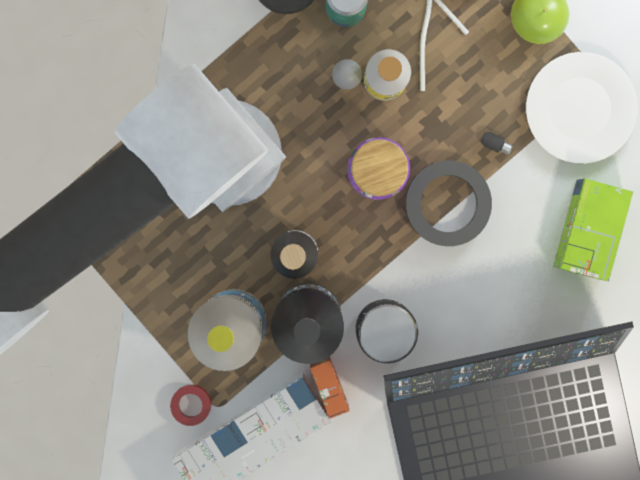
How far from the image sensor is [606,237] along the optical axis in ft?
6.957

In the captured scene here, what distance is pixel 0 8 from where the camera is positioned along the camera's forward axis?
2.976 meters

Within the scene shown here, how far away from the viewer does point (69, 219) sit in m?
1.700

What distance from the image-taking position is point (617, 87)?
2.181 meters

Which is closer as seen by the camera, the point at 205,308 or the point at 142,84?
the point at 205,308

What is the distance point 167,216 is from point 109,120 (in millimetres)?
825

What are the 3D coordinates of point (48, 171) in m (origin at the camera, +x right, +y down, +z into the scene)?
(-0.495, -0.125, 2.981)

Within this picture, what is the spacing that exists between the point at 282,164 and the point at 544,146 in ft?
1.149

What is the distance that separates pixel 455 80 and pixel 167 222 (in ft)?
1.413

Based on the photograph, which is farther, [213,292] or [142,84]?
[142,84]

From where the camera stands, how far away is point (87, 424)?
2.987 metres

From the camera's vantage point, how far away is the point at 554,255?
7.207ft

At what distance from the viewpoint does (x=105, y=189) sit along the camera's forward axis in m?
1.672

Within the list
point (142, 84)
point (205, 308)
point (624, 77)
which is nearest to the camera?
point (205, 308)

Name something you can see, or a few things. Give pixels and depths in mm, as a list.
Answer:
- plate (582, 107): 2189 mm
- bottle (307, 324): 1886 mm

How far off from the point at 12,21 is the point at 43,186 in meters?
0.305

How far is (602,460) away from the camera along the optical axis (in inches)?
86.18

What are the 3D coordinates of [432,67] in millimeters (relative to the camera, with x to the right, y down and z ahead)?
(151, -231, 2193)
